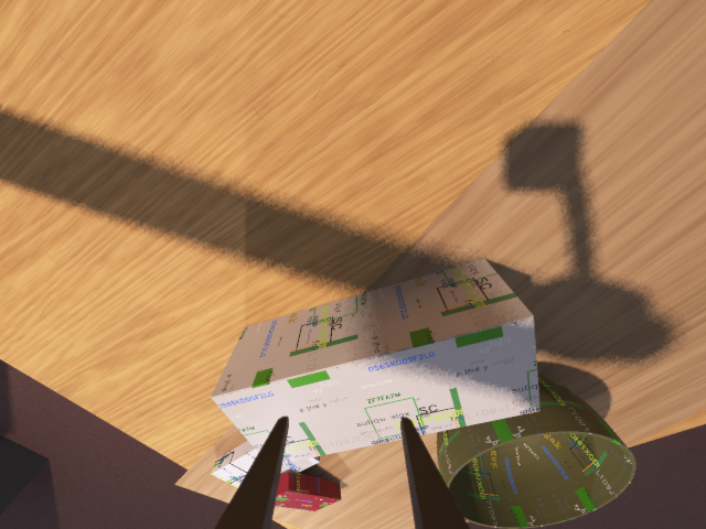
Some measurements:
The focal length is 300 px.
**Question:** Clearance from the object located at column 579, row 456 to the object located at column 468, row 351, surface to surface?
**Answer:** 1.6 cm.

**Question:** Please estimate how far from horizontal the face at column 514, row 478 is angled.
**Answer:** 78°.

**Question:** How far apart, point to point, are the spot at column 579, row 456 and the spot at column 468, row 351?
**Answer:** 21.4 cm.

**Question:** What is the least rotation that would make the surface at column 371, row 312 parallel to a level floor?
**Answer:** 90°.

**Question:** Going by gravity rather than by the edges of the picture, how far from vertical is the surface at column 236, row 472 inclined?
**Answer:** 90°.

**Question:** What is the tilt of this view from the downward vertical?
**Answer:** 28°.

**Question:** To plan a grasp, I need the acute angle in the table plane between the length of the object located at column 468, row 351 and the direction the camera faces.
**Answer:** 71°.

